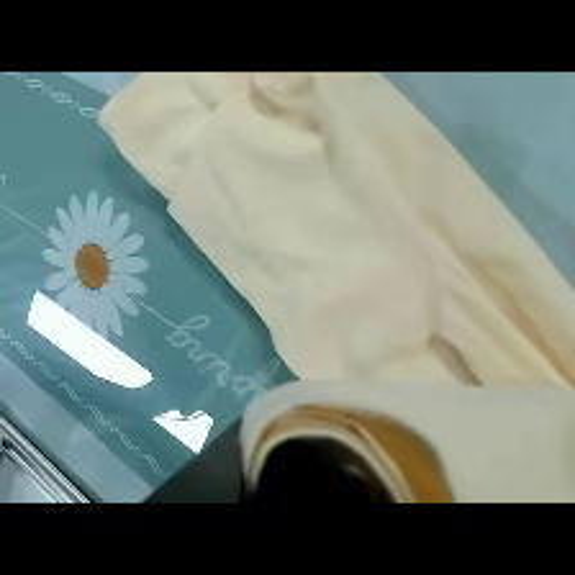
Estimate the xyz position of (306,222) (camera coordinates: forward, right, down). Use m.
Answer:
(0.406, 0.039, -0.067)

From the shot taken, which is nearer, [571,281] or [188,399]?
[571,281]

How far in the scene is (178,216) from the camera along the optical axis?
17.78 inches

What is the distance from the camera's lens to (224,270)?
43.9 centimetres

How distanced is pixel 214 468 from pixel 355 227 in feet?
0.895

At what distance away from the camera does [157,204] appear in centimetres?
47.5

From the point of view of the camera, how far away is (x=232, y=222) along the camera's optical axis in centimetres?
42.9

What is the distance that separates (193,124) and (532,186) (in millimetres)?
244

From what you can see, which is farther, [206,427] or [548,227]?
[206,427]

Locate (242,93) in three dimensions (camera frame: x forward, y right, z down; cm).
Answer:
(43.1, -0.5, -16.5)

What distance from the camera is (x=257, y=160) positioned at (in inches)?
16.55

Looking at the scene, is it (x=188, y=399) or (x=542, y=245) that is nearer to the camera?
(x=542, y=245)

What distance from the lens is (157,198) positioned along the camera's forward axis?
475 millimetres

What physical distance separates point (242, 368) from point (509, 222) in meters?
0.209

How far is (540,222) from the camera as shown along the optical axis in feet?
1.104

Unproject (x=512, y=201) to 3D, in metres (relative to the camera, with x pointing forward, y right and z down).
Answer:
(0.343, 0.153, -0.069)

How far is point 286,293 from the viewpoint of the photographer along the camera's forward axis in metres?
0.409

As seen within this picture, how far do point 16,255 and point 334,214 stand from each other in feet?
1.051

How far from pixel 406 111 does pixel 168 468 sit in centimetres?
32.9

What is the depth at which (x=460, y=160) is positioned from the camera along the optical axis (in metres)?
0.354
